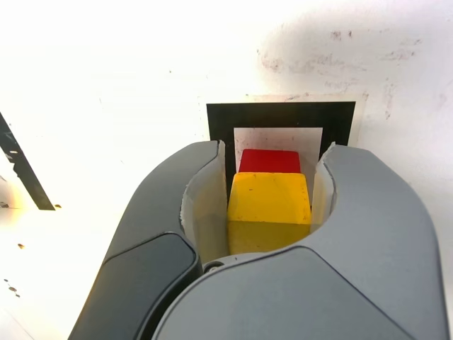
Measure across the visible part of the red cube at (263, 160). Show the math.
Real size ≈ 4.1 cm
Opposite edges: (241, 160), (299, 161)
Size in the image = √((299 - 241)² + (161 - 160)²) = 58 px
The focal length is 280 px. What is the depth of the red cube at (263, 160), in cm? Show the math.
Distance = focal length · real size / size in the image = 280 · 4.1 / 58 = 19.8 cm
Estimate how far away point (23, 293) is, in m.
0.393
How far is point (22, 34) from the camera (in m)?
0.184
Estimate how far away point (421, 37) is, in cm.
15.1
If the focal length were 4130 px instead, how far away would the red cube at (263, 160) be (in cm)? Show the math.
Distance = focal length · real size / size in the image = 4130 · 4.1 / 58 = 291.9 cm
